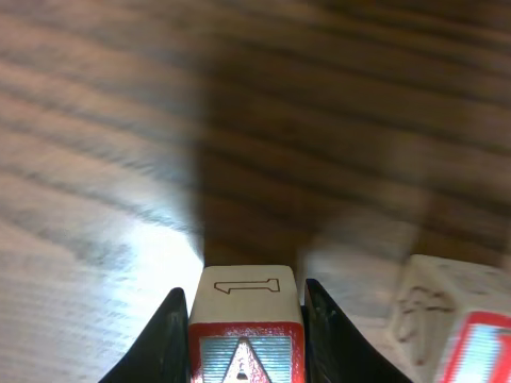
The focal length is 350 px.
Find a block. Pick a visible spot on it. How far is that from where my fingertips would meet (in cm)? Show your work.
Where the fingertips would meet: at (235, 316), depth ≈ 9.5 cm
Block: at (247, 345), depth ≈ 7.8 cm
Ahead = object depth − fingertip depth = 7.8 − 9.5 = -1.7 cm
Right of the fingertips ≈ 0.3 cm
Down from the fingertips ≈ 0.0 cm
Straight-line distance = √(ahead² + right² + down²) = √((-1.7)² + 0.3² + 0.0²) = 1.7 cm
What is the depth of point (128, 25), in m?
0.097
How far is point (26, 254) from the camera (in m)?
0.116
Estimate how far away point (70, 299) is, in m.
0.120
